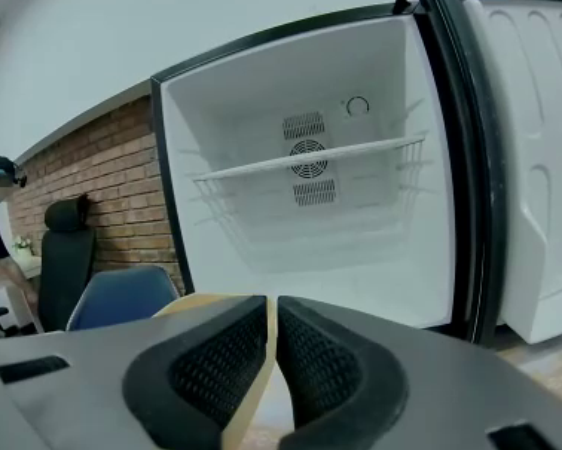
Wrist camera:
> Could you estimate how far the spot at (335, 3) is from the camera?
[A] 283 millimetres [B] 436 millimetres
[B] 436 millimetres
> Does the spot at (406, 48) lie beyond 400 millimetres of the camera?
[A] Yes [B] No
[B] No
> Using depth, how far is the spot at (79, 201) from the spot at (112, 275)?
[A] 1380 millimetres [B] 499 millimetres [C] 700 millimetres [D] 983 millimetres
[B] 499 millimetres
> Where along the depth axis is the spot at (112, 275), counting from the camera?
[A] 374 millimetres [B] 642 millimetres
[B] 642 millimetres
